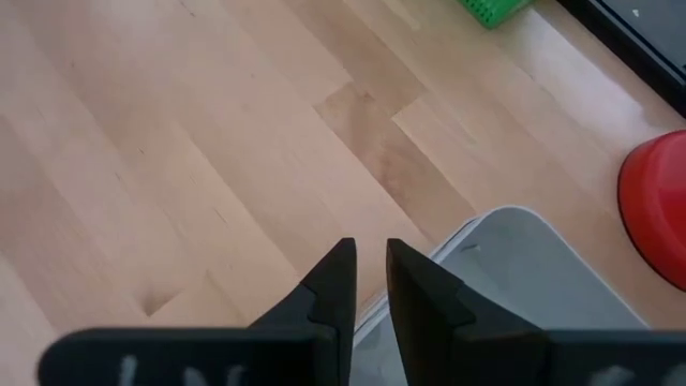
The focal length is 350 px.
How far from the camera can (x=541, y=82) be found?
327mm

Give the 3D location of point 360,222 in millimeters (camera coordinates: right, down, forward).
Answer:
(11, 22, 264)

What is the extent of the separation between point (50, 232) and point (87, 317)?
2.49 inches

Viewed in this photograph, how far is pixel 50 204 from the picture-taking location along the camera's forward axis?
23.4 centimetres

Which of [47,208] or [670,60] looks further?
[670,60]

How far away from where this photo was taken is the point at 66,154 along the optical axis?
9.65 inches

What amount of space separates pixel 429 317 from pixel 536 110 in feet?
1.03

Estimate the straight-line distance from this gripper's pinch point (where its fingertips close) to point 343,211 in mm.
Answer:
156

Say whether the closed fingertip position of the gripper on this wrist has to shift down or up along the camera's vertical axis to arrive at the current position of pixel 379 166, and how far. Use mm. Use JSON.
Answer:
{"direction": "up", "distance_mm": 41}

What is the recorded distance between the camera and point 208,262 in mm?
241

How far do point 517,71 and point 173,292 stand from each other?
34.7cm

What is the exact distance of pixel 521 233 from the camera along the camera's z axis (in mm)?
191

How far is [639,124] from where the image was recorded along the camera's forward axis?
33.0cm

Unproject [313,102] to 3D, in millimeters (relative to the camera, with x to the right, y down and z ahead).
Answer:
(-27, -76, 287)

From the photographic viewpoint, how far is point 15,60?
0.871ft

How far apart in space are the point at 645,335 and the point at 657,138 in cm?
37.6

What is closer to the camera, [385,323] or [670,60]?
[385,323]

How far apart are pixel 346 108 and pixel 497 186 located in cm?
14.3

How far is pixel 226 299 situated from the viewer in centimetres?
23.6

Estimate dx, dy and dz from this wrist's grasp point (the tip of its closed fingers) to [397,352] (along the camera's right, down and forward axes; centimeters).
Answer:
(2.5, 9.1, 12.9)

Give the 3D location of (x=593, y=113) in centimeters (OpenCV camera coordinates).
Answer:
(23.6, -7.7, 32.6)

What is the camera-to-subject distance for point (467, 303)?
0.06 metres

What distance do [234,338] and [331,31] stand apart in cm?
31.6

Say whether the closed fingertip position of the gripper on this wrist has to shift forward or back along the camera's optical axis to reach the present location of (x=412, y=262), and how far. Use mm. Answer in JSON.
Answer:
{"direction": "back", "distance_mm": 26}
